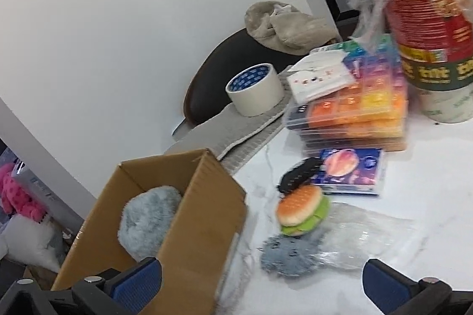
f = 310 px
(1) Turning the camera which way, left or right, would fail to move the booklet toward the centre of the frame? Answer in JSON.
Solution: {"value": "left"}
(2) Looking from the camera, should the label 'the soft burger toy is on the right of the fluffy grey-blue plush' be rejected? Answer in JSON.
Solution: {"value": "no"}
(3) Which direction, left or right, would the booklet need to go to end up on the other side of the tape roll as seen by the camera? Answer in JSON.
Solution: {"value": "left"}
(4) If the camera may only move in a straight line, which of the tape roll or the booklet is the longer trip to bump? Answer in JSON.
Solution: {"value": "the tape roll"}
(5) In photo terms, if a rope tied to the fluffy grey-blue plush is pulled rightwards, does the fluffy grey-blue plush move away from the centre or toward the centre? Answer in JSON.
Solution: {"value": "toward the centre"}
